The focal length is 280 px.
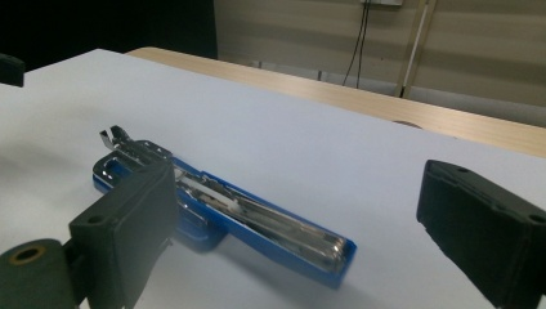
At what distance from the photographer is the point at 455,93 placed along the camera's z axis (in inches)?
49.30

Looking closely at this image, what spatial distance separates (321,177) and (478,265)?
0.538ft

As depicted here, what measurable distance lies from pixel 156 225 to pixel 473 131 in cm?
35.5

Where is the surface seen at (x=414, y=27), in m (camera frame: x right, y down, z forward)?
(0.607, -0.545, 1.186)

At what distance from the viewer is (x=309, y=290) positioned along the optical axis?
0.160 m

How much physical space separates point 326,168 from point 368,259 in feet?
0.288

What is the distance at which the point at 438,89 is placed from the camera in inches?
50.28

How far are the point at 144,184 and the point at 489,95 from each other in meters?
1.509

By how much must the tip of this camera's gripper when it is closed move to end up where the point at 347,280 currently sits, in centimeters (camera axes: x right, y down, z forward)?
(3.5, 6.6, 5.2)

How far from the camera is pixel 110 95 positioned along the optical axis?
0.365m

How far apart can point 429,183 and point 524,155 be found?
0.240 m

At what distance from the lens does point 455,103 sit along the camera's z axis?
128.0cm

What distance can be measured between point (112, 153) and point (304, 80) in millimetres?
300

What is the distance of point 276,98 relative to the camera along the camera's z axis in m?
0.345

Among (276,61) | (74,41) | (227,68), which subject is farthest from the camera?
(276,61)

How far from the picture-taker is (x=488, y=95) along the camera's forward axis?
119.7cm

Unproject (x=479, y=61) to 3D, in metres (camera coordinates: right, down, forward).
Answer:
(0.859, -0.388, 1.146)

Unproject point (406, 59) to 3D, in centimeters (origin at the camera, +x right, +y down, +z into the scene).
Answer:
(61.3, -43.4, 126.7)

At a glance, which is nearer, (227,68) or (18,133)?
(18,133)

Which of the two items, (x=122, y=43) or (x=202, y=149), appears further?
(x=122, y=43)

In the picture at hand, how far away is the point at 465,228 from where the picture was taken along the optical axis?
74 mm

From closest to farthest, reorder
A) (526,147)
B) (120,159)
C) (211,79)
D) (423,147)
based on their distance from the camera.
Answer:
(120,159)
(423,147)
(526,147)
(211,79)

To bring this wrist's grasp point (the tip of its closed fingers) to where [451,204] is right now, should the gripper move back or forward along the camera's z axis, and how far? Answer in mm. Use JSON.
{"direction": "back", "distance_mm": 34}

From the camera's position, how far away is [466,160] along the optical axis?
24.5 cm

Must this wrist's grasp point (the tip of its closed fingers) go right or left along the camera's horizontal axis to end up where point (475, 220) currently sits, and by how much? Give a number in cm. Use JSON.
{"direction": "right", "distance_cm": 4.3}

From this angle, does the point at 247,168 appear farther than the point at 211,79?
No

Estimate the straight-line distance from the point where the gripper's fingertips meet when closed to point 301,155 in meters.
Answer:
0.146
